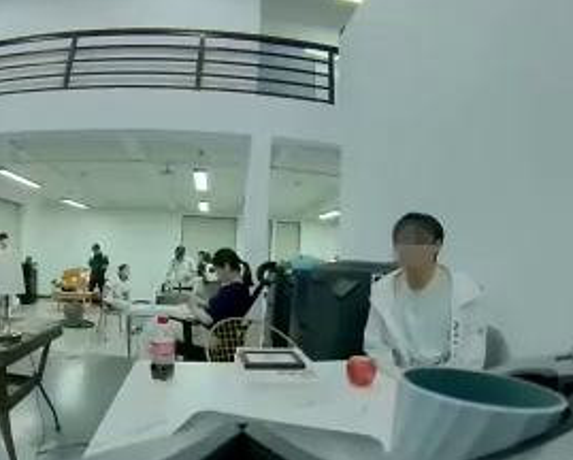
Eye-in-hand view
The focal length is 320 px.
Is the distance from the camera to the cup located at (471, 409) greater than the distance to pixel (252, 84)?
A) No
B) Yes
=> A) No
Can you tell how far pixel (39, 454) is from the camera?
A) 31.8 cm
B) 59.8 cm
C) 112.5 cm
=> C) 112.5 cm
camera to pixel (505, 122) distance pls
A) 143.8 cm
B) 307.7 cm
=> A) 143.8 cm
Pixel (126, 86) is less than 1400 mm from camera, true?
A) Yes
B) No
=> B) No
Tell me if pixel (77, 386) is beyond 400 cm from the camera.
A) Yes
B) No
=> B) No
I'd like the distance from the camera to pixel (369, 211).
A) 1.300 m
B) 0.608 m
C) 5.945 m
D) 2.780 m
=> D) 2.780 m
